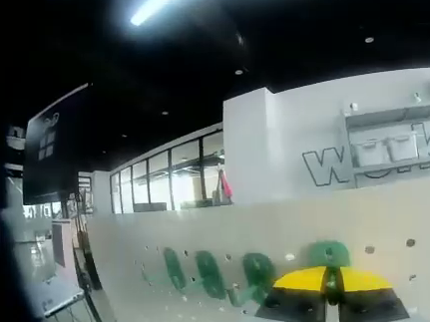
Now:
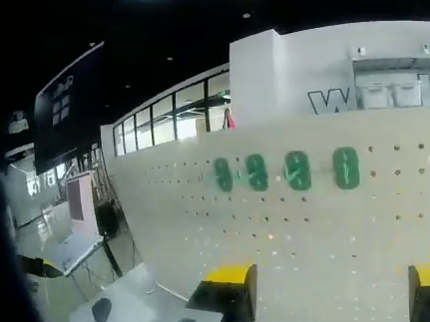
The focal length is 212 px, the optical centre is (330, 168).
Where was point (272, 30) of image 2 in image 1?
[265, 88]
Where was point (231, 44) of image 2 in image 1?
[225, 102]
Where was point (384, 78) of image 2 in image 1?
[378, 132]
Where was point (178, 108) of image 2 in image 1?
[174, 165]
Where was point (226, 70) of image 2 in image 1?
[221, 129]
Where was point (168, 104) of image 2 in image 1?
[164, 159]
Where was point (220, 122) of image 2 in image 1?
[215, 182]
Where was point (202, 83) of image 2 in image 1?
[197, 141]
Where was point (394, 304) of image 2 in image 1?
out of view
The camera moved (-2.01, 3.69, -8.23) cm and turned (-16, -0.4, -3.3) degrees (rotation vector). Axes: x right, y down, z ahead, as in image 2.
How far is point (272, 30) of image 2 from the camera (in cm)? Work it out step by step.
Same point in image 1: (265, 88)
Lens distortion: too large to triangulate
Estimated depth ≈ 236.6 cm
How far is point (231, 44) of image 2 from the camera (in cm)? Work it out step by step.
Same point in image 1: (225, 102)
Lens distortion: too large to triangulate
Estimated depth ≈ 248.4 cm
